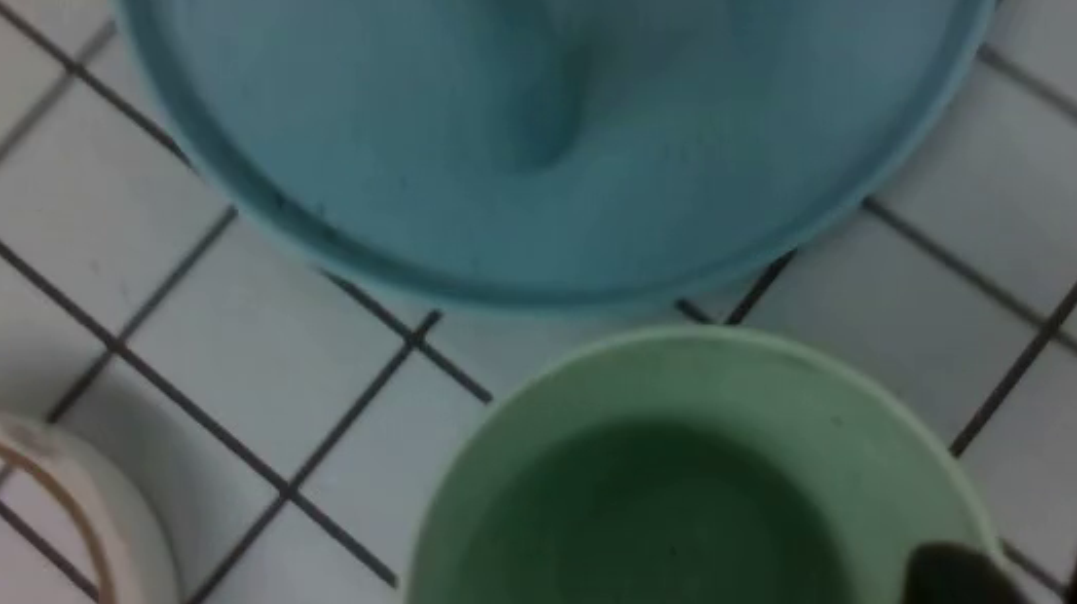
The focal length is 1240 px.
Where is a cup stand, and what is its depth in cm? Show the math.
Location: (701, 173)
Opposite edges: (132, 47), (977, 47)
Apparent span = 977 - 132 = 845 px
Actual span ≈ 17.9 cm
Depth = focal length · actual span / apparent span = 1240 · 17.9 / 845 = 26.3 cm
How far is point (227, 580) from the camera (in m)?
0.251
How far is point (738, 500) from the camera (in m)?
0.250
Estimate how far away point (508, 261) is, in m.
0.259
